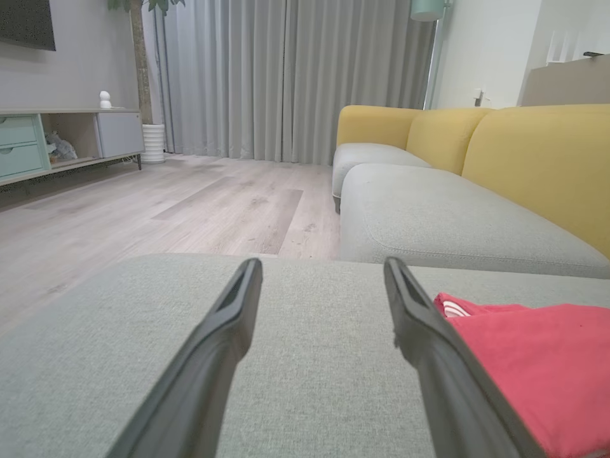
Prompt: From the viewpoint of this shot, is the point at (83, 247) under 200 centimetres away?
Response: Yes.

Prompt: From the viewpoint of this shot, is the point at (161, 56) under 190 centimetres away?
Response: No.

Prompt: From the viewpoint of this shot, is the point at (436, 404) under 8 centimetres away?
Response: Yes.

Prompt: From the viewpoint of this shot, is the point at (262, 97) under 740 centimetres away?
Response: Yes.

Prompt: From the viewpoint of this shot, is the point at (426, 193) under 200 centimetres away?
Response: Yes.

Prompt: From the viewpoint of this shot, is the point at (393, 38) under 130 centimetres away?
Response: No.

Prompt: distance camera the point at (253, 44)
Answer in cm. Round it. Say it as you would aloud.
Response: Three hundred thirty-two centimetres.

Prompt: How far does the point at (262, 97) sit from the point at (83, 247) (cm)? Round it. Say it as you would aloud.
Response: Two hundred seventy-two centimetres.

